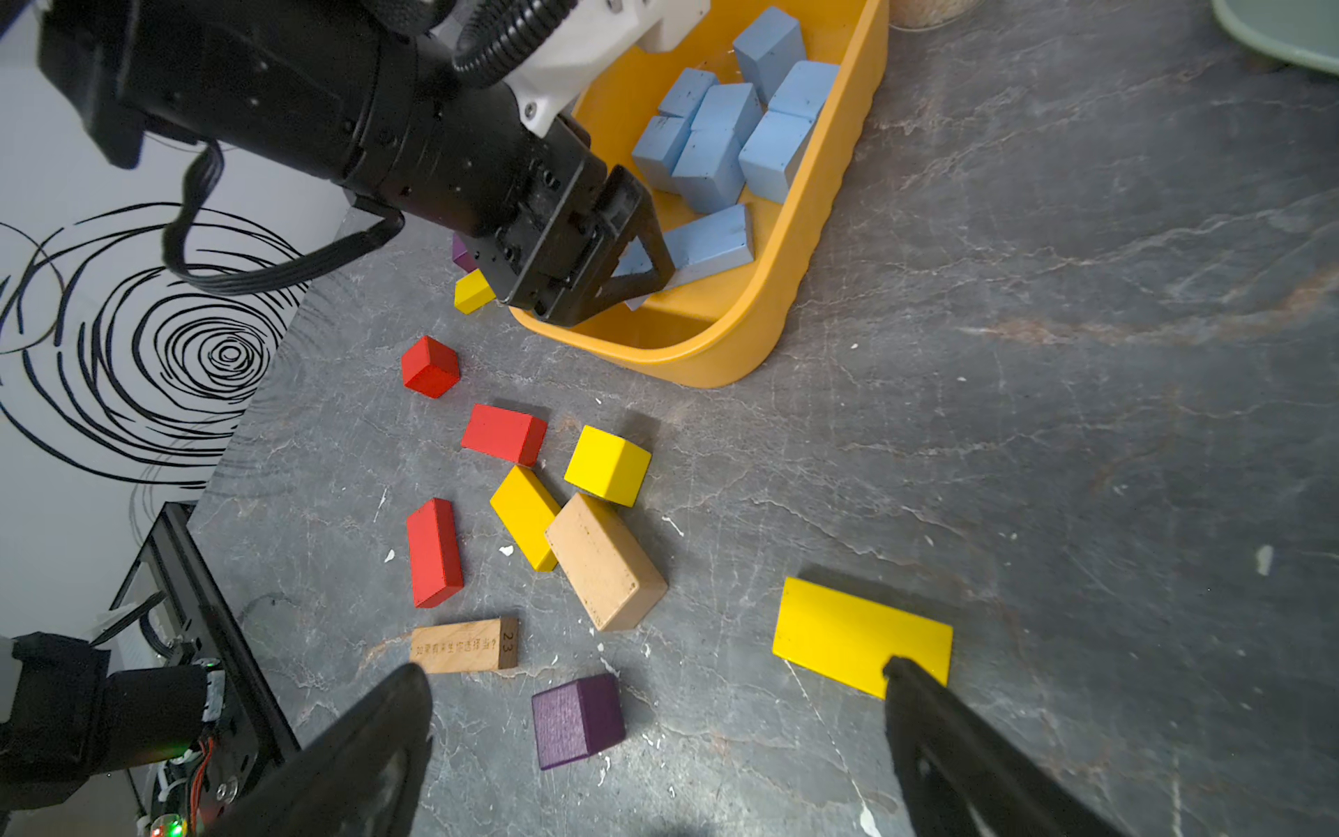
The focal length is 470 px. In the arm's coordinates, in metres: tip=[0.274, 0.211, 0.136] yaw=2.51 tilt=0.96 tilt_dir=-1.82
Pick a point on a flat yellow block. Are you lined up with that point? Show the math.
Flat yellow block: at (849, 630)
Going straight down, the gripper lands at: (789, 656)
Error right in the picture ~ 0.024 m
Error up in the picture ~ 0.009 m
Picture right, in the arm's axes = (cos(yaw), sin(yaw)) = (cos(2.51), sin(2.51)) = (-0.807, 0.590)
Picture up, in the arm's axes = (-sin(yaw), cos(yaw)) = (-0.590, -0.807)
Move = error right * picture right + error up * picture up = 0.024 * (-0.807, 0.590) + 0.009 * (-0.590, -0.807) = (-0.025, 0.007) m
Goal = tip + move = (0.274, 0.211) + (-0.025, 0.007) = (0.249, 0.218) m
Distance to move = sqrt((-0.025)**2 + 0.007**2) = 0.026 m
Lined up (within 0.02 m)? 0.026 >= 0.02, so no
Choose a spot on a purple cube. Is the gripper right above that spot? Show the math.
Purple cube: at (576, 720)
Going straight down, the gripper lands at: (789, 656)
Error right in the picture ~ -0.092 m
Error up in the picture ~ -0.027 m
Picture right, in the arm's axes = (cos(yaw), sin(yaw)) = (cos(2.51), sin(2.51)) = (-0.807, 0.590)
Picture up, in the arm's axes = (-sin(yaw), cos(yaw)) = (-0.590, -0.807)
Move = error right * picture right + error up * picture up = -0.092 * (-0.807, 0.590) + (-0.027) * (-0.590, -0.807) = (0.090, -0.032) m
Goal = tip + move = (0.274, 0.211) + (0.090, -0.032) = (0.364, 0.179) m
Distance to move = sqrt(0.090**2 + (-0.032)**2) = 0.096 m
Lined up (within 0.02 m)? 0.096 >= 0.02, so no
